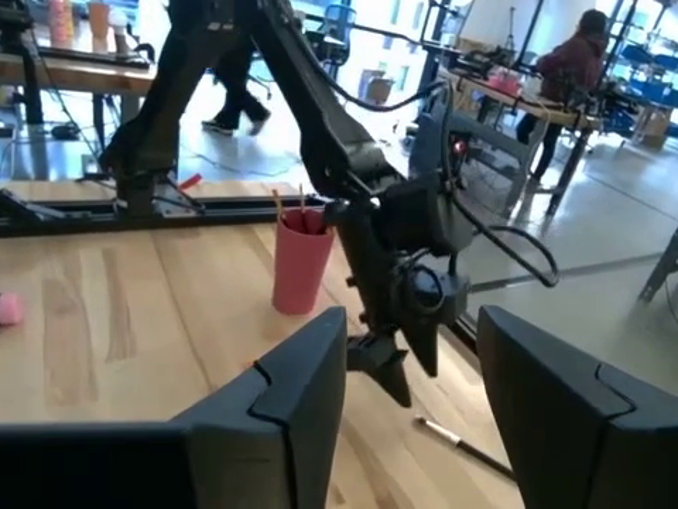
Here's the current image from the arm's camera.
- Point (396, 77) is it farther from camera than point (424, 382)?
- Yes
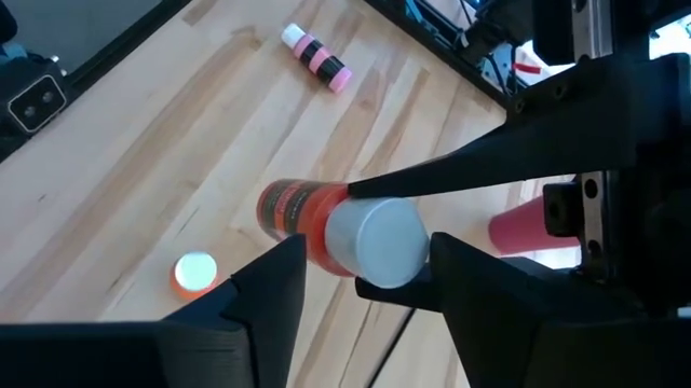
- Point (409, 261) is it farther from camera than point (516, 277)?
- Yes
